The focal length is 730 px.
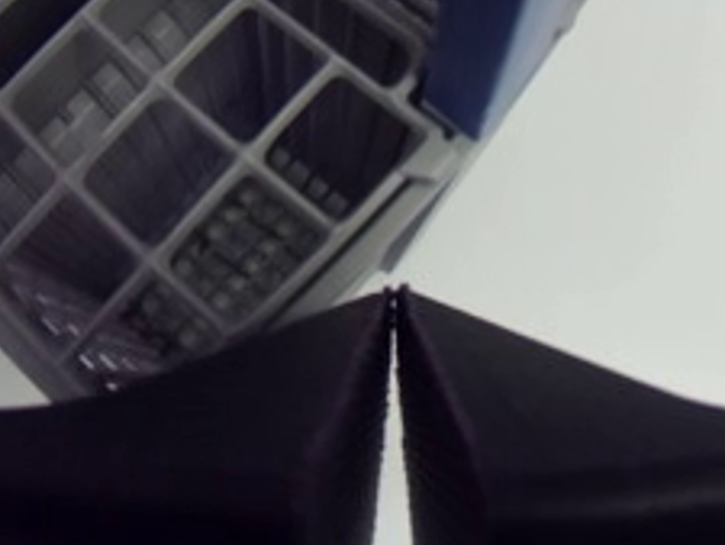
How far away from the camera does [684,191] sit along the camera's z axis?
0.755 feet

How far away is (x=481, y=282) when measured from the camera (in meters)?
0.220

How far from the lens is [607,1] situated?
24.1 cm

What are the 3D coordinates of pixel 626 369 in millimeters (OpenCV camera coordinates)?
(81, 33, 219)

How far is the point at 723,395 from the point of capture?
21.9 cm

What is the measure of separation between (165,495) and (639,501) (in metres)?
0.027

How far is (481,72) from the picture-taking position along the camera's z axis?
8.8cm

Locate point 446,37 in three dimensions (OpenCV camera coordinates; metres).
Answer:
(0.010, -0.029, 0.087)

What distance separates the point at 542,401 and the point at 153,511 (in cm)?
3.4

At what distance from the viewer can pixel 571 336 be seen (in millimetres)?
220

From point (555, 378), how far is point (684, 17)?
22.8cm

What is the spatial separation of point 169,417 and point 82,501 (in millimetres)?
14

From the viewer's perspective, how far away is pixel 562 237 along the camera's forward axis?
0.225m

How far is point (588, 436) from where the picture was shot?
0.051 metres

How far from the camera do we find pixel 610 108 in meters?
0.234

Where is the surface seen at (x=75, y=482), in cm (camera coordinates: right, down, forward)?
(-1.7, 1.3, 4.1)

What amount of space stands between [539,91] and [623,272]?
66 millimetres
